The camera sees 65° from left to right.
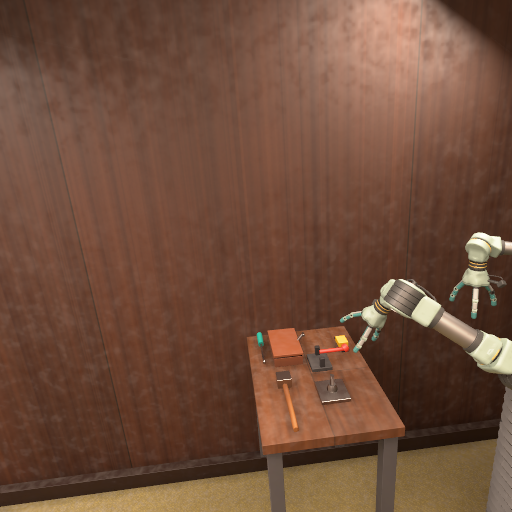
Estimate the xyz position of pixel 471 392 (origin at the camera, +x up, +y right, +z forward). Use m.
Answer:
(-0.769, 1.213, 2.279)

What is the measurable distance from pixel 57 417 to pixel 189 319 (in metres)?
0.873

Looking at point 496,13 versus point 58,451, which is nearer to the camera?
point 496,13

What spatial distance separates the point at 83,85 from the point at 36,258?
76.6 centimetres

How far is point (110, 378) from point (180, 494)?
691 millimetres

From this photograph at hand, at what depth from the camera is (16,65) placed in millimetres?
1532

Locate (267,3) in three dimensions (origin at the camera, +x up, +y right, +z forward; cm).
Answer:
(96.3, 4.4, 154.4)

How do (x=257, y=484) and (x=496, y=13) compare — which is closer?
(x=496, y=13)

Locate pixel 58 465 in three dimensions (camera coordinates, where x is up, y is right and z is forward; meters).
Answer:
(-1.123, -1.059, 2.171)

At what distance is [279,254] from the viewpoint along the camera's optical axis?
1.890 meters

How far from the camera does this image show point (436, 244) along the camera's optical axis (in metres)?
1.952

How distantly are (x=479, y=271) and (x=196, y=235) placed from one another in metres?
1.141

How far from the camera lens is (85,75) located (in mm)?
1566

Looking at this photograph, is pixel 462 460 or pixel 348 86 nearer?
pixel 348 86

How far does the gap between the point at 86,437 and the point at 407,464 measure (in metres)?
1.692

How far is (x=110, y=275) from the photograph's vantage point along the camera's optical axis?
1844mm

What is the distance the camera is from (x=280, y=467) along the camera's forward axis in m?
1.371

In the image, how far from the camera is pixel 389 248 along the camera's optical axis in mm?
1934

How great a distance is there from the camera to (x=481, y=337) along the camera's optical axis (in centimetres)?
109.2

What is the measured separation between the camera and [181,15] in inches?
60.23

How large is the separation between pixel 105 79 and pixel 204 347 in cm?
126.9
